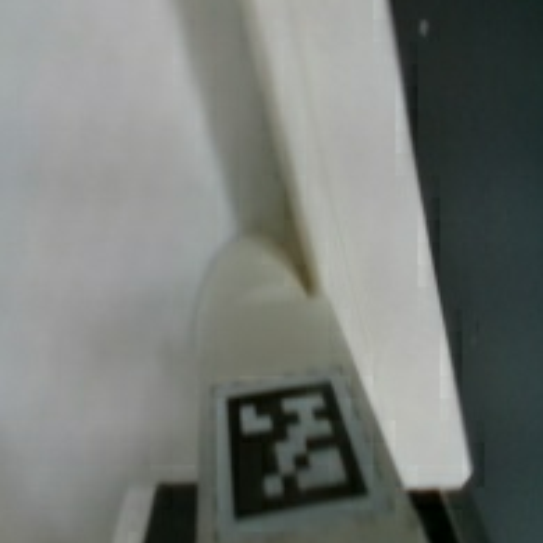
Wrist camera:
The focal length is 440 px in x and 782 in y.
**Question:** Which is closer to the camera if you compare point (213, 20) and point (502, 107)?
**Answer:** The nearer to the camera, of point (213, 20) and point (502, 107), is point (213, 20).

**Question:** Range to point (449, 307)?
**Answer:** Looking through the camera, point (449, 307) is about 150 mm away.

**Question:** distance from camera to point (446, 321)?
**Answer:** The distance from the camera to point (446, 321) is 151 mm.

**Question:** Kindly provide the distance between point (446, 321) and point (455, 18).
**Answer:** From point (446, 321) to point (455, 18) it is 56 mm.

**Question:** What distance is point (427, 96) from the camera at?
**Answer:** From the lens, point (427, 96) is about 135 mm away.

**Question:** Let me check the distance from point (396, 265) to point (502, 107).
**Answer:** The Euclidean distance from point (396, 265) to point (502, 107) measures 59 mm.

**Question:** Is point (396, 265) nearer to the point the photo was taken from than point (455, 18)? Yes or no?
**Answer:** yes

